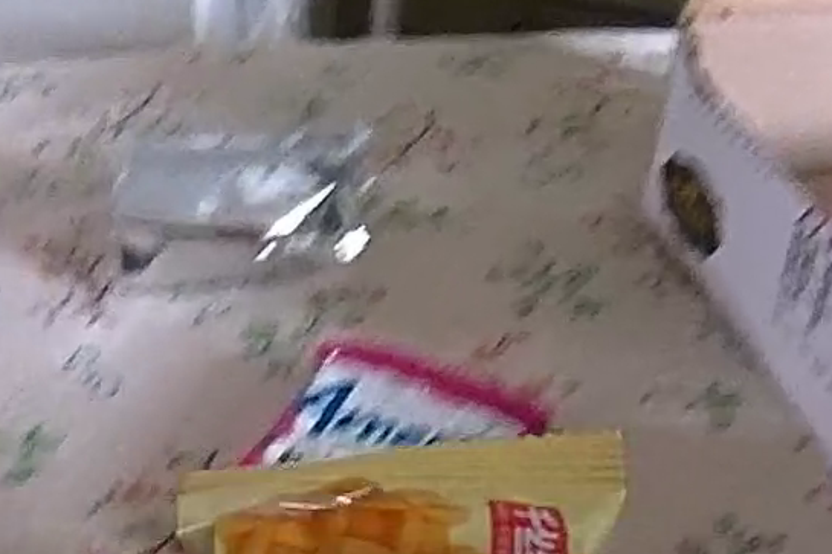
- If the pink packet near (373, 396) drifted to the right in the image, would it gain clearance from the silver packet near (203, 211)?
= yes
- If I tell someone standing where the camera is to look left of the pink packet near (373, 396) to find the silver packet near (203, 211), is that correct advice?
= yes
